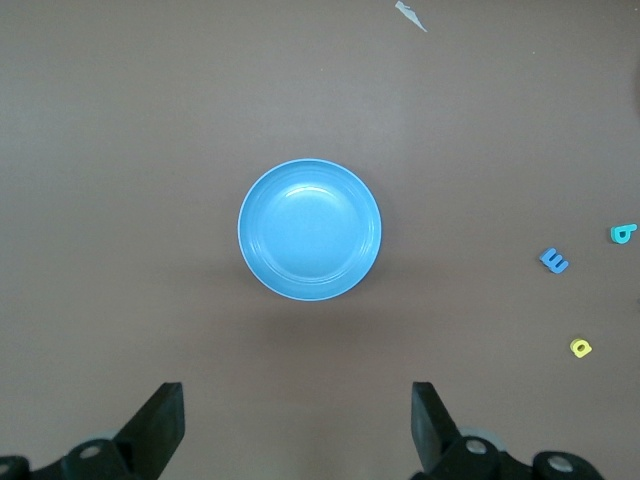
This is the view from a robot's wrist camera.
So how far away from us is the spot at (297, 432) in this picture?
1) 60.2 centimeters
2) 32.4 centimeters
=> 1
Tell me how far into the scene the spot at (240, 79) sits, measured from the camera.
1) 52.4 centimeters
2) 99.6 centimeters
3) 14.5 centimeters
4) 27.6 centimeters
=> 1
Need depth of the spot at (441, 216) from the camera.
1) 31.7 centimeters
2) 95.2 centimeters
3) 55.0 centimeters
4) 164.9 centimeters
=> 3
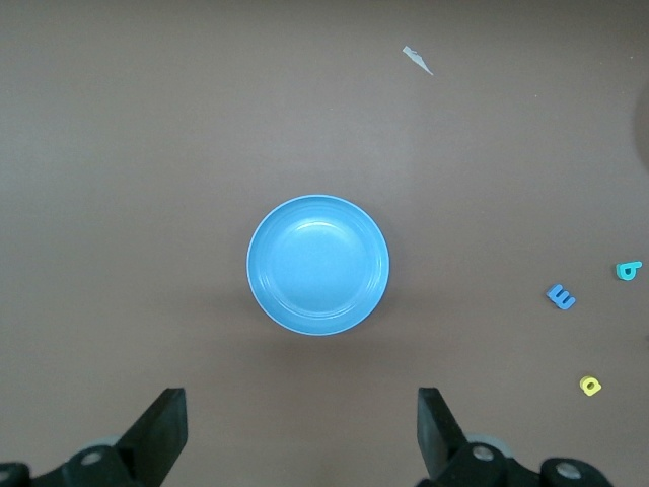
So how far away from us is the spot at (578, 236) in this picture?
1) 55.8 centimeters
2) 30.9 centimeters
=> 1
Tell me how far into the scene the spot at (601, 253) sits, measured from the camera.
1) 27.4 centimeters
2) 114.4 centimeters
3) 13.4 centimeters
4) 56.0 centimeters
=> 4
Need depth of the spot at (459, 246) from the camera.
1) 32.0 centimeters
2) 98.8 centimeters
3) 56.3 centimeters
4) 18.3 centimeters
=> 3
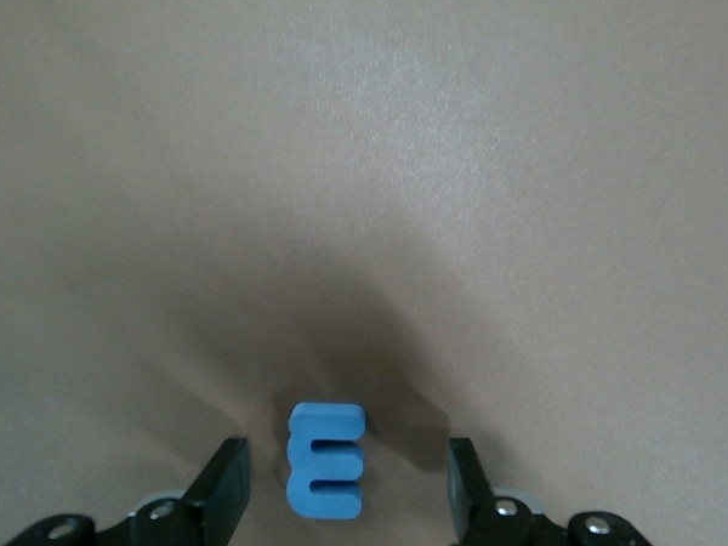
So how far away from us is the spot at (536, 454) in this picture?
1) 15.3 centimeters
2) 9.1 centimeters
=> 1
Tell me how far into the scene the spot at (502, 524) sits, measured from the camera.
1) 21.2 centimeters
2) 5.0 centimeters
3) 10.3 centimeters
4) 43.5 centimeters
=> 3
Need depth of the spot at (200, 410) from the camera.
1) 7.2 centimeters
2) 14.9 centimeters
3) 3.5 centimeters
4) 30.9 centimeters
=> 2
